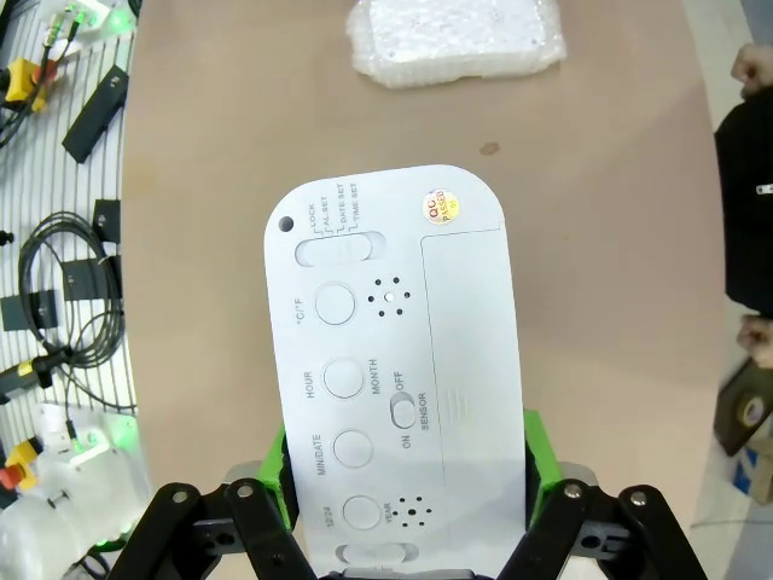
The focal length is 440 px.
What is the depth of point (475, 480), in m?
0.11
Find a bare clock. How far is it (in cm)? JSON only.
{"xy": [391, 361], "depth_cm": 11.1}
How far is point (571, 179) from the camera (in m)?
0.34
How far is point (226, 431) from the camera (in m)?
0.39
